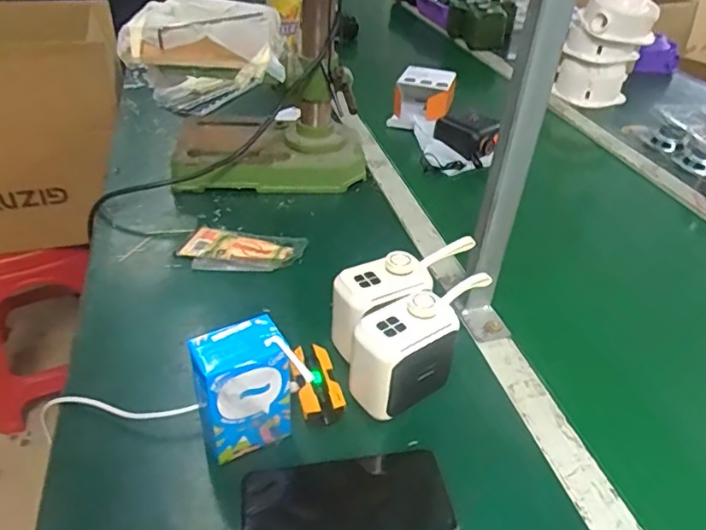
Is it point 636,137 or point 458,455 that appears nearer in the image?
point 458,455

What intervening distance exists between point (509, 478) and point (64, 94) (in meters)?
1.074

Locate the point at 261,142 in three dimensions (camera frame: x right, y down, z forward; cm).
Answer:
(-14.0, -18.9, 86.9)

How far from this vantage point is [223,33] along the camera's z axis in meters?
0.744

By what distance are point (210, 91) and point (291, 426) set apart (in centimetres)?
82.3

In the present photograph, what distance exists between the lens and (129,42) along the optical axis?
0.706 metres

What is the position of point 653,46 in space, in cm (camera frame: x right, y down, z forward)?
(72.0, -52.3, 135.0)

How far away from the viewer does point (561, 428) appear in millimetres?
501

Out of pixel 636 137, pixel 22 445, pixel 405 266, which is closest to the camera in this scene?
pixel 405 266

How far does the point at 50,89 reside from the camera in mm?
1083

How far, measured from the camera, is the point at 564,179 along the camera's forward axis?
1210 millimetres

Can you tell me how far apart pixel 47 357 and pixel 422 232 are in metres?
1.520

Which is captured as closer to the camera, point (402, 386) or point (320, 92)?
point (402, 386)

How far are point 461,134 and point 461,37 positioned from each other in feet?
2.123

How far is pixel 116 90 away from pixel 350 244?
0.670 meters

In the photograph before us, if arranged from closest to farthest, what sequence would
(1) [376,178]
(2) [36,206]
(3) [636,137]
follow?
(1) [376,178] < (3) [636,137] < (2) [36,206]

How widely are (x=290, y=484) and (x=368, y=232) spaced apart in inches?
14.16

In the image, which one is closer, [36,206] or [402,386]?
[402,386]

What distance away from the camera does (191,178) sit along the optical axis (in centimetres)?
80.3

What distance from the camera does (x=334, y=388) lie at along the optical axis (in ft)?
1.668

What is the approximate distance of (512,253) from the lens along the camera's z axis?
49.88 inches

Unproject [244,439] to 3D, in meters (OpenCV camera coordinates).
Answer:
(-0.087, 0.140, 0.450)

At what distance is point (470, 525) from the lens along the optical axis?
0.420 metres
